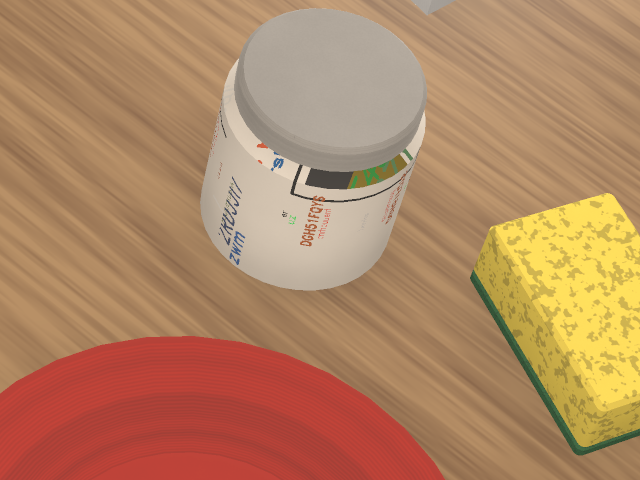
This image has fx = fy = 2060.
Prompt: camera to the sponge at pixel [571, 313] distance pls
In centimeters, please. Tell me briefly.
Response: From where the picture was taken, the sponge at pixel [571, 313] is about 85.8cm away.

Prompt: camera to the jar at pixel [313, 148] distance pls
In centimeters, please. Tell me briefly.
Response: From where the picture was taken, the jar at pixel [313, 148] is about 81.1cm away.

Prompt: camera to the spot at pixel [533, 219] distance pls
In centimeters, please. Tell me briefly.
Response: From where the picture was taken, the spot at pixel [533, 219] is about 88.5cm away.

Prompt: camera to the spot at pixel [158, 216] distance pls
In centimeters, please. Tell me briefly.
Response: From where the picture was taken, the spot at pixel [158, 216] is about 89.7cm away.

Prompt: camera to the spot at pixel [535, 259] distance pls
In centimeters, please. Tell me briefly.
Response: From where the picture was taken, the spot at pixel [535, 259] is about 87.2cm away.

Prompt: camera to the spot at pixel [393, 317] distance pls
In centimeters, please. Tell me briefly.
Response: From where the picture was taken, the spot at pixel [393, 317] is about 88.7cm away.

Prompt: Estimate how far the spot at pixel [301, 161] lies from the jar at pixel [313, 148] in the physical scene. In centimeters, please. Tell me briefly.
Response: The distance separating the jar at pixel [313, 148] and the spot at pixel [301, 161] is roughly 1.0cm.

